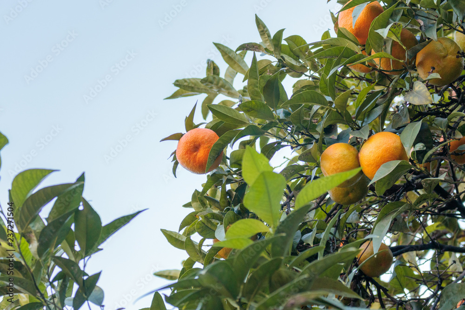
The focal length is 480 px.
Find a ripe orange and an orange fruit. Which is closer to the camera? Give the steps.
Ripe orange: pixel (380, 152), depth ≈ 68.1 cm
Orange fruit: pixel (197, 150), depth ≈ 84.4 cm
Comparison: 68.1 < 84.4
Answer: ripe orange
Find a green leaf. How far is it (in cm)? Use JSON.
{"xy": [322, 186], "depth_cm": 50.0}
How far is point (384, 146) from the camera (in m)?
0.68
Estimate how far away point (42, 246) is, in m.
0.56
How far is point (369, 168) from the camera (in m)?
0.69
